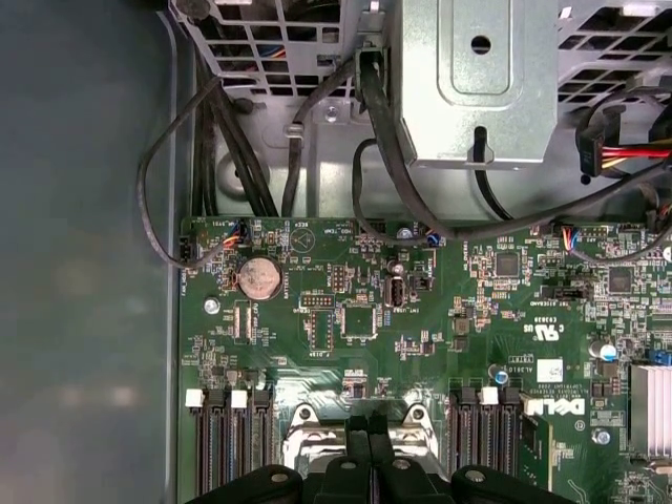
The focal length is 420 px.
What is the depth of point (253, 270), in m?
0.199
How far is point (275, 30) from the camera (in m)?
0.152
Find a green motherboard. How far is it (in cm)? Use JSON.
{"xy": [515, 338], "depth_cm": 20.7}
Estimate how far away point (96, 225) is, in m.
0.137
